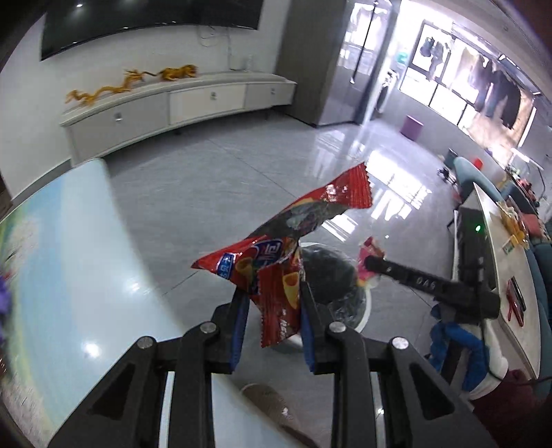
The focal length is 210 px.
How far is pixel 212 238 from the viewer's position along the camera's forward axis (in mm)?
776

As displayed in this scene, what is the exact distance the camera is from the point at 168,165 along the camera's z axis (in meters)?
1.019

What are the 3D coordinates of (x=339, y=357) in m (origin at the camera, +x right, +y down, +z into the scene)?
(0.024, 0.045, 0.065)

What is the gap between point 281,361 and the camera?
53.7cm

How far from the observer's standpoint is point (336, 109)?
175.9 cm

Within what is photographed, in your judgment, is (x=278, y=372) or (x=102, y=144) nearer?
(x=278, y=372)

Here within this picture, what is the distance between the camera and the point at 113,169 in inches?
36.28

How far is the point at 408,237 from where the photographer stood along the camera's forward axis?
3.355ft

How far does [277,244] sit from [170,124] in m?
1.330

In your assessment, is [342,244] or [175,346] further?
[342,244]

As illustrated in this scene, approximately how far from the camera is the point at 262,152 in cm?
125.7

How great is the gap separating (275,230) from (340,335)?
0.058m

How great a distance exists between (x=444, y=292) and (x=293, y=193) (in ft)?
3.085

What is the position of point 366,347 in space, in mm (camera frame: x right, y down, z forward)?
(36, 44, 67)

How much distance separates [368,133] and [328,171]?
1.408m

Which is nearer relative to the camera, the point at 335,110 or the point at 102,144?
the point at 102,144

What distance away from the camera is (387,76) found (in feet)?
6.940

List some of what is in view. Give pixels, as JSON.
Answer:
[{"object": "landscape-printed tabletop", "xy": [69, 276]}, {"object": "crumpled red foil snack bag", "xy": [311, 221]}]
